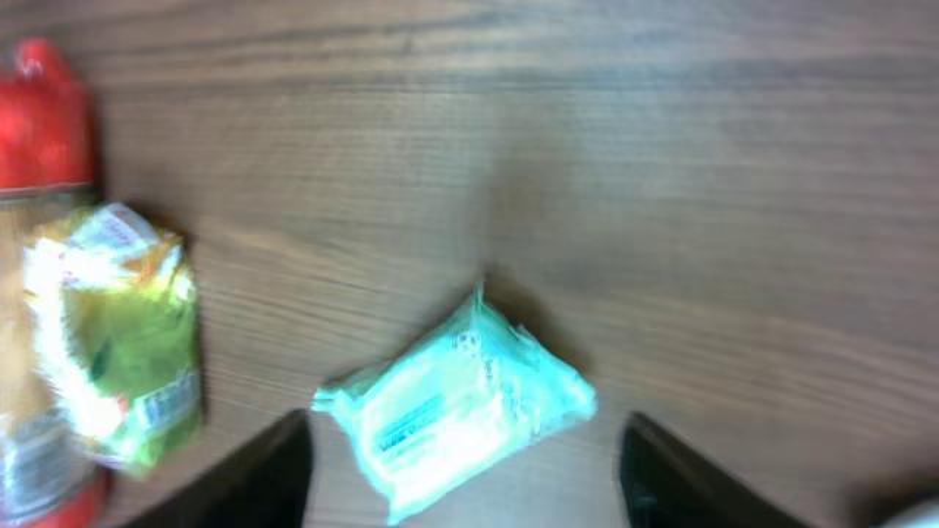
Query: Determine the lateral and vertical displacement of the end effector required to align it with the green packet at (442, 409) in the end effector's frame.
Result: left 12 millimetres; down 87 millimetres
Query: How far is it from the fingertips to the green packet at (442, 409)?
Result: roughly 137 millimetres
